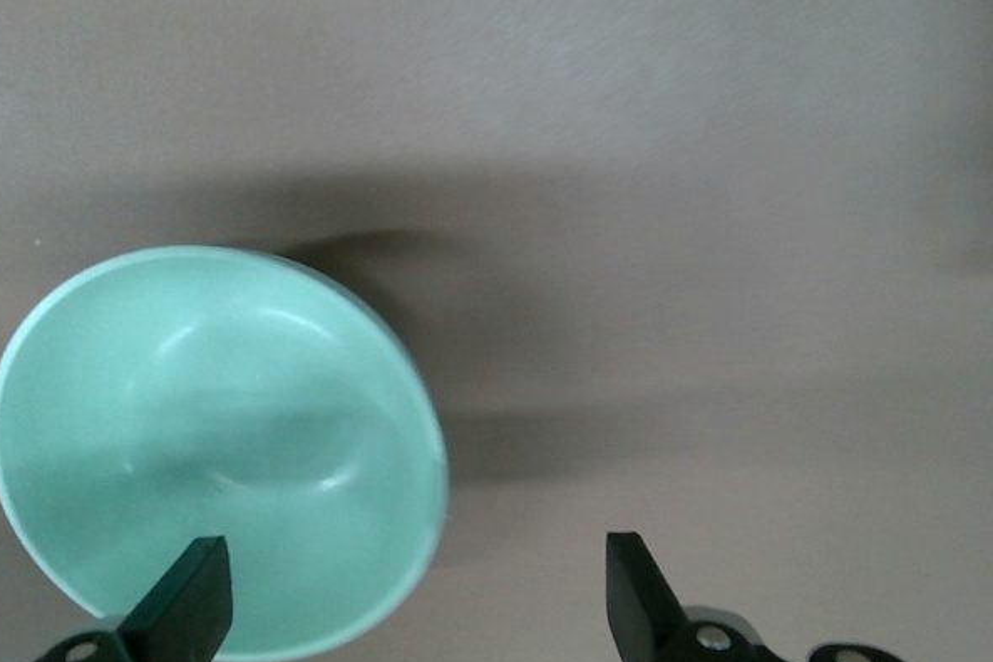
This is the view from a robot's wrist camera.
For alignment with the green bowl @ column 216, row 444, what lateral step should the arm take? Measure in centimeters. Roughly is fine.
left by 8 centimeters
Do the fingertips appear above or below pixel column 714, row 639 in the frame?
above
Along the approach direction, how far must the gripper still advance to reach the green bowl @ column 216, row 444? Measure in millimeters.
79 millimeters
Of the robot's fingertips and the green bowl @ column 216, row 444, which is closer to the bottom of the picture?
the robot's fingertips
